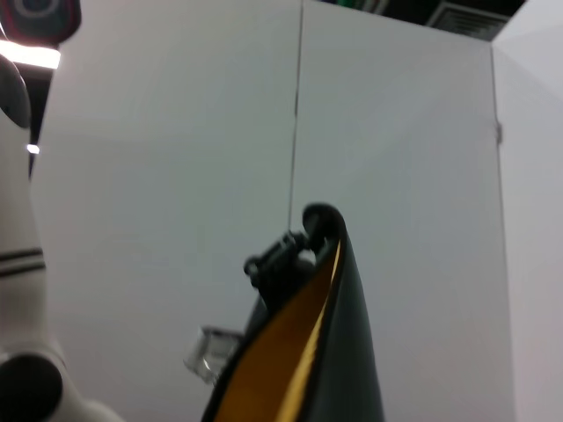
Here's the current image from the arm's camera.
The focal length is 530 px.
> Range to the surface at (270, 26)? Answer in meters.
0.957 meters
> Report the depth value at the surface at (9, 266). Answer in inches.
17.5 inches
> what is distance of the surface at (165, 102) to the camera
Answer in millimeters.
866 millimeters
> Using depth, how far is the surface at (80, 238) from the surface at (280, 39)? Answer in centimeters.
48.5 centimeters
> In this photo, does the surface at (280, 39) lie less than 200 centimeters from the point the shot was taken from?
Yes
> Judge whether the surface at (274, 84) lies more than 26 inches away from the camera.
Yes
